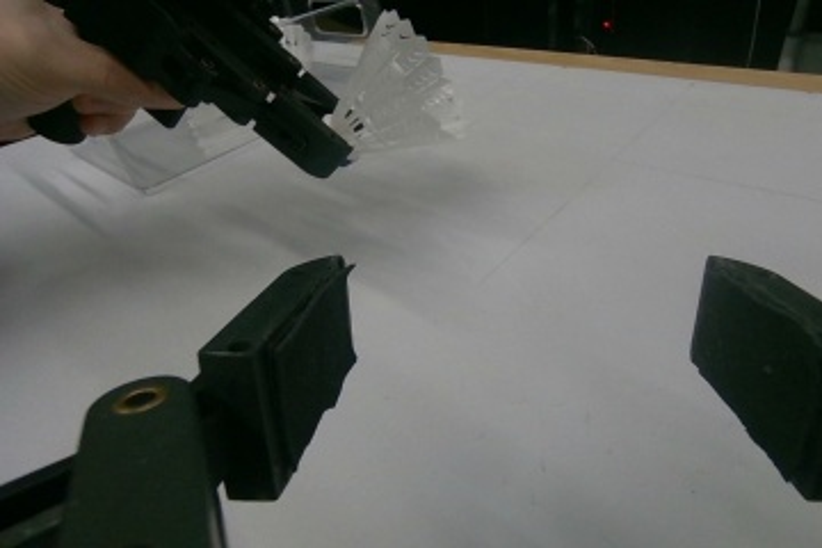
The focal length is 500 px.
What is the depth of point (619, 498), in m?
0.140
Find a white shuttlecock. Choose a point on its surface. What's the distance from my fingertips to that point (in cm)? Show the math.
Where the fingertips would meet: at (522, 302), depth ≈ 11.2 cm
White shuttlecock: at (398, 108), depth ≈ 22.0 cm
Forward = object depth - fingertip depth = 22.0 - 11.2 = 10.8 cm
Right of the fingertips ≈ -4.6 cm
Down from the fingertips ≈ -8.0 cm
Straight-line distance = √(forward² + right² + down²) = √(10.8² + (-4.6)² + (-8.0)²) = 14.2 cm
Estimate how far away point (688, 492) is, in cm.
13.9
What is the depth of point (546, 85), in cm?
41.4
